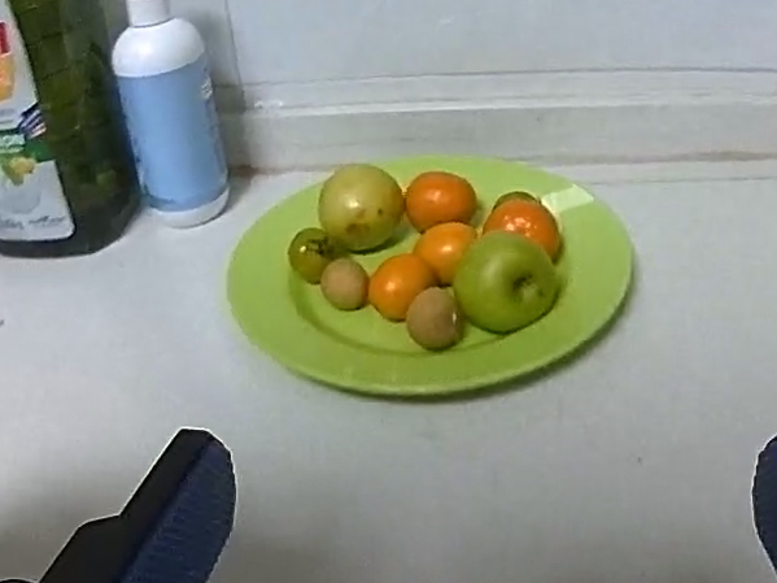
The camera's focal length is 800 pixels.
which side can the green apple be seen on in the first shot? right
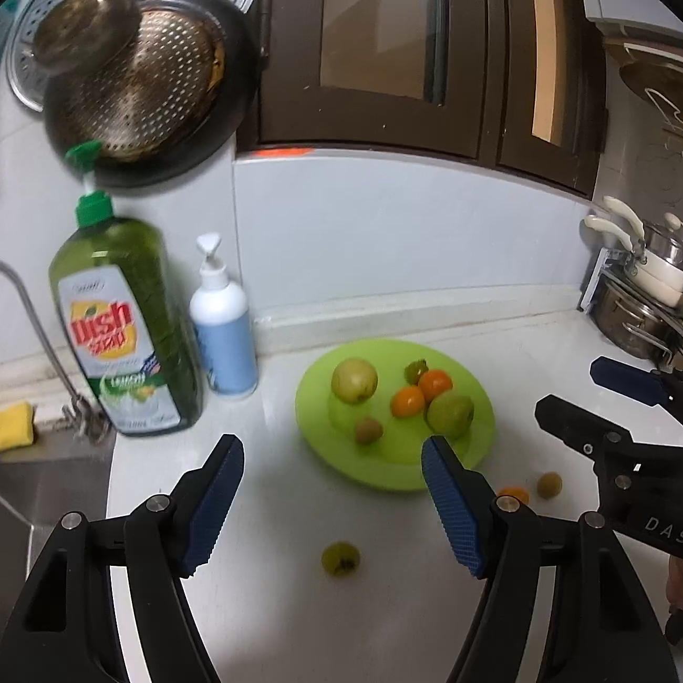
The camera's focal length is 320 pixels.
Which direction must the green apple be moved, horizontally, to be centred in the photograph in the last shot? left
